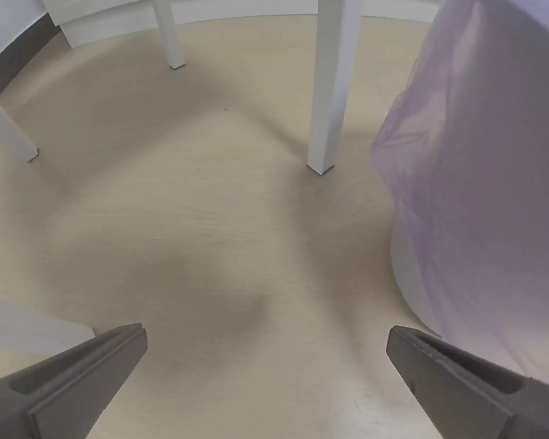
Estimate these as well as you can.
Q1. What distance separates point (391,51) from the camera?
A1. Point (391,51) sits about 46.5 cm away.

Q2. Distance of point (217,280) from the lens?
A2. Looks like 26.1 cm.

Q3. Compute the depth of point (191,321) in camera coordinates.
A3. Close to 24.2 cm.

